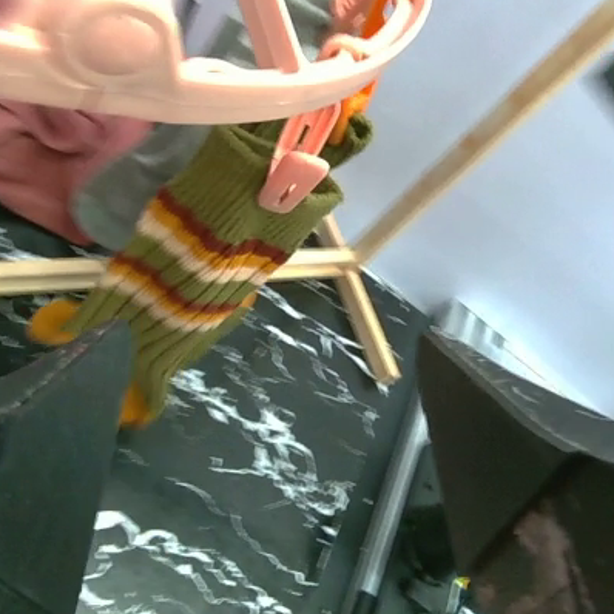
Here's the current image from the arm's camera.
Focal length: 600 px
The lateral move that lines the hand up with the argyle sock at pixel <205, 246> is three centimetres left.
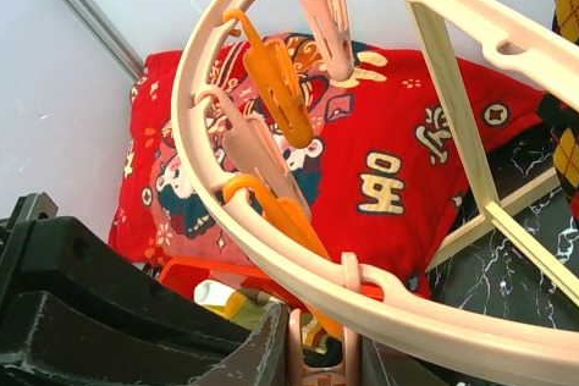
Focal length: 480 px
The lateral move that lines the hand up with the small pink plastic clip at pixel <252, 150> is three centimetres left.
